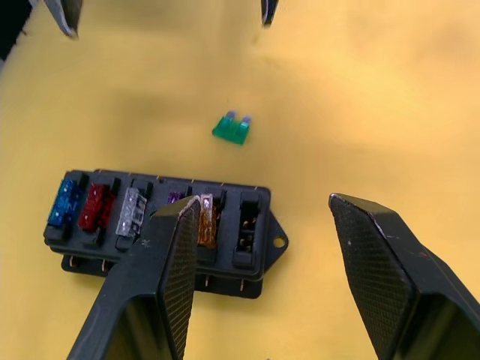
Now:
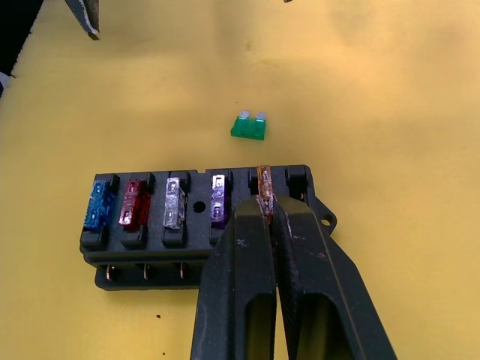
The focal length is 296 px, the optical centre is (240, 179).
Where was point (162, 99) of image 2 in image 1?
[156, 84]
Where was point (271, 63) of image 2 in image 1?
[272, 63]
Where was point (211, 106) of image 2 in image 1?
[200, 100]
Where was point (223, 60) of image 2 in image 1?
[225, 51]
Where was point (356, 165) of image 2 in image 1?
[326, 191]
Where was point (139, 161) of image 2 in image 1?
[120, 145]
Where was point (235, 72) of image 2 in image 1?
[233, 67]
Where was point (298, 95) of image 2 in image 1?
[290, 104]
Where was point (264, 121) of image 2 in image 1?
[248, 127]
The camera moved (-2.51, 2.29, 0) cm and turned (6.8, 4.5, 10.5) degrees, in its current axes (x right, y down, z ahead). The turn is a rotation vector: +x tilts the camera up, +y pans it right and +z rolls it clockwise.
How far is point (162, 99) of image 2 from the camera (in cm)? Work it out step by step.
Match in image 1: (156, 84)
Lens distortion: small
Without the rotation = (156, 84) rotated by (-6.8, -4.5, -10.5) degrees = (120, 138)
Disparity in x = 120 - 162 = -42 px
Pixels from centre = 120 - 240 = -120 px
Depth = (focal length · move right - pixels from centre · move ahead) / disparity = (296 · (-2.51) - (-120) · 0) / (-42) = (-742.96 - 0) / (-42) = -742.96 / (-42) = 17.7 cm
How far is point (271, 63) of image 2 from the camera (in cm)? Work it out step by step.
Match in image 1: (272, 63)
Lens distortion: small
Without the rotation = (272, 63) rotated by (-6.8, -4.5, -10.5) degrees = (230, 100)
Disparity in x = 230 - 271 = -41 px
Pixels from centre = 230 - 240 = -10 px
Depth = (focal length · move right - pixels from centre · move ahead) / disparity = (296 · (-2.51) - (-10) · 0) / (-41) = (-742.96 - 0) / (-41) = -742.96 / (-41) = 18.1 cm
